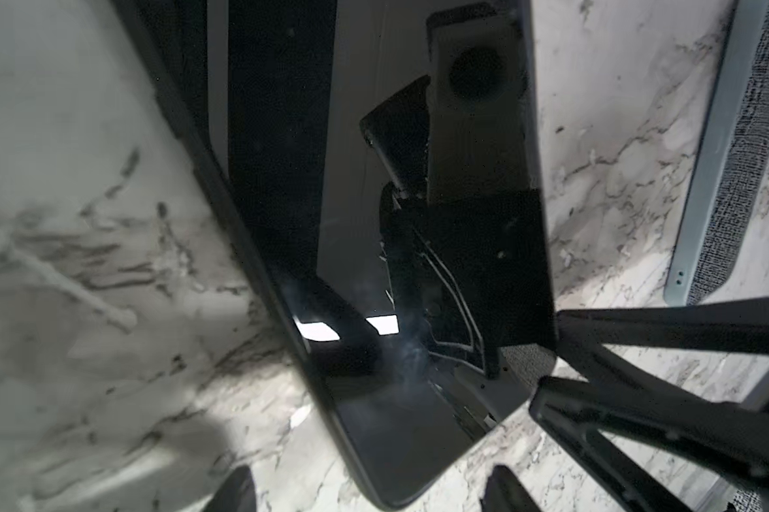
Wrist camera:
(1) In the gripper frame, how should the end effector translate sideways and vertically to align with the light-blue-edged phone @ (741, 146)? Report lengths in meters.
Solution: 0.177 m right, 0.034 m up
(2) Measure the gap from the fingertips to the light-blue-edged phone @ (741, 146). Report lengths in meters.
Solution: 0.227 m
